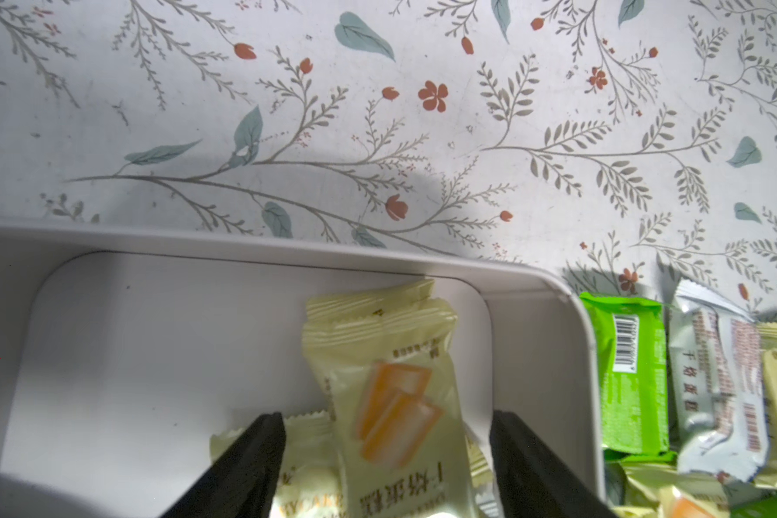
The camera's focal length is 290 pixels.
Looking through the wrist camera, the vertical separation between the gripper's forward line and the white storage box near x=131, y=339 is 1.2 cm up.
